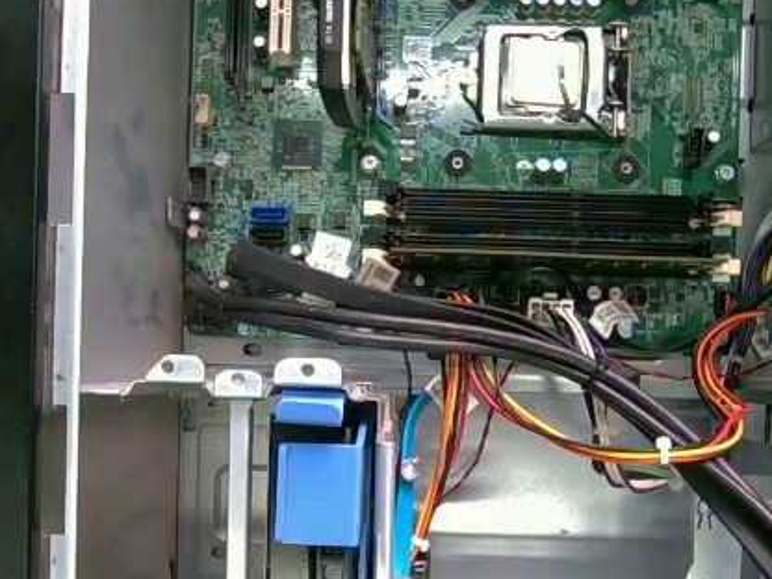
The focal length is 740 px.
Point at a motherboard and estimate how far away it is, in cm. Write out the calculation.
Location: (485, 114)
Opposite edges: (192, 125), (737, 140)
Size in the image = sqrt((737 - 192)^2 + (140 - 125)^2) = 545 px
Actual size: about 24.2 cm
Distance from the camera = focal length * actual size / size in the image = 740 * 24.2 / 545 = 32.9 cm
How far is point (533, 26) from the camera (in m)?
0.32
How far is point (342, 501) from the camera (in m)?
0.19
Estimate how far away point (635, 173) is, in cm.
32.2
